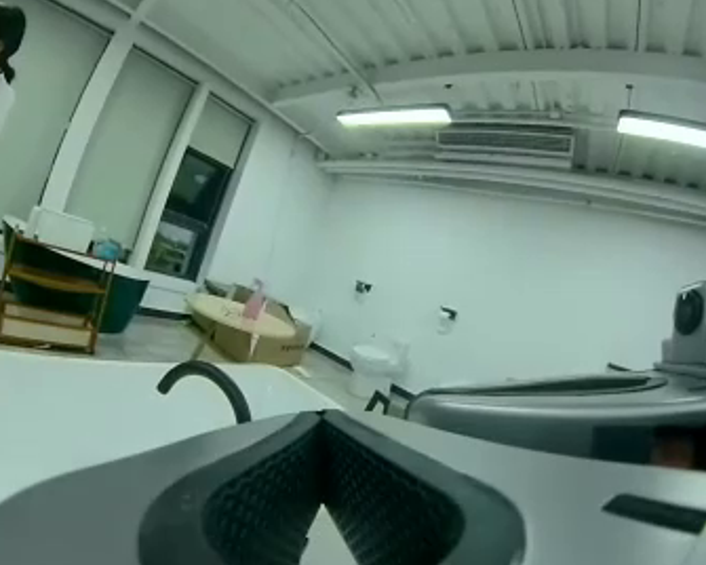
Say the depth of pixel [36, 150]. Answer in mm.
1782 mm
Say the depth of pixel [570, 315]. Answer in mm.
2760 mm
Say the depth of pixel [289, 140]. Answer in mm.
3779 mm
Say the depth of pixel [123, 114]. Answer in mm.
2301 mm
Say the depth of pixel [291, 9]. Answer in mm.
1886 mm
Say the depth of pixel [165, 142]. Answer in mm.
2729 mm
